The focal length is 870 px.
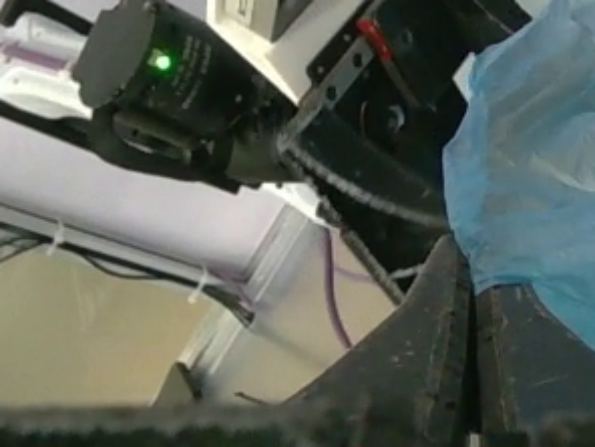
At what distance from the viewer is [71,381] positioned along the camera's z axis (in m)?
1.38

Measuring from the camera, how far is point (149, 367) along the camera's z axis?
1.11 m

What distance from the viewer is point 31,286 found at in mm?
1349

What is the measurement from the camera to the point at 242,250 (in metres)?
0.97

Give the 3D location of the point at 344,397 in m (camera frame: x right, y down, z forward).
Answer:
(0.005, 0.015, 0.079)

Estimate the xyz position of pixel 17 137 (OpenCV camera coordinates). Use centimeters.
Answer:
(-24.5, -7.9, 83.9)

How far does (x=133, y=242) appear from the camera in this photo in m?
0.93

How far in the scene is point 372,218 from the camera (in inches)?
13.42

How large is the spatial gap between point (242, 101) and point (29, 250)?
1.760ft

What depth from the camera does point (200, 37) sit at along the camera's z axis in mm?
385

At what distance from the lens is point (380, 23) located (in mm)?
349

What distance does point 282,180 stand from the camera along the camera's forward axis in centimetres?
42.6

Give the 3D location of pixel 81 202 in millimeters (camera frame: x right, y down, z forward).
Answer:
(-200, -23, 889)

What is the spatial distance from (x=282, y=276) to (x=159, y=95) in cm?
58.4

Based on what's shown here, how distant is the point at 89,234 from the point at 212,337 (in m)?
0.19
